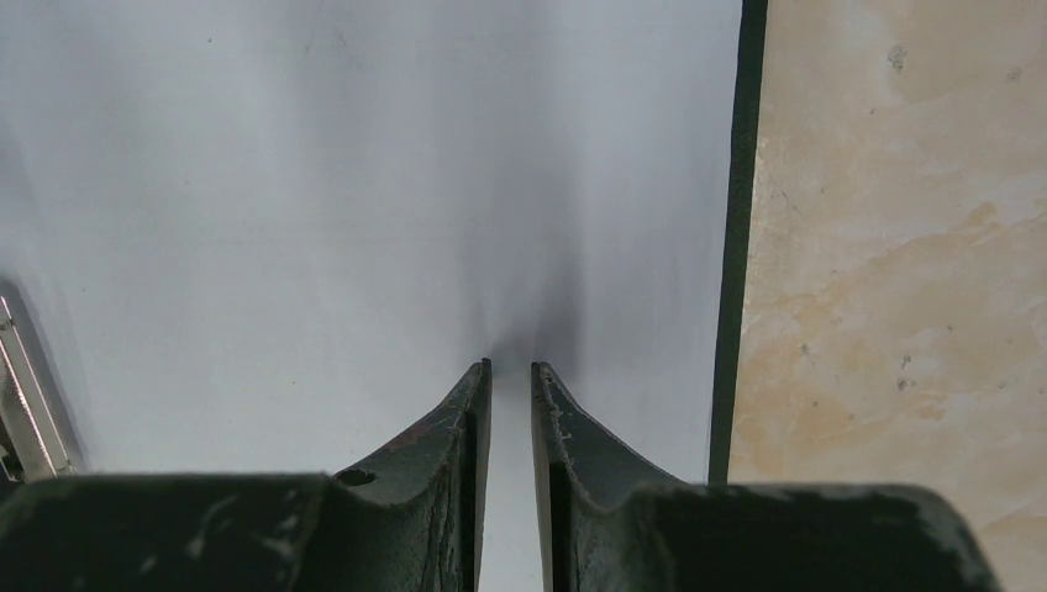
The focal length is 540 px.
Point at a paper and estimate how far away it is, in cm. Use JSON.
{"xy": [347, 194], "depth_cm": 14.1}
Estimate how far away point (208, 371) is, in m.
0.163
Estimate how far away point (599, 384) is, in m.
0.152
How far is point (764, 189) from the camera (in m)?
0.130
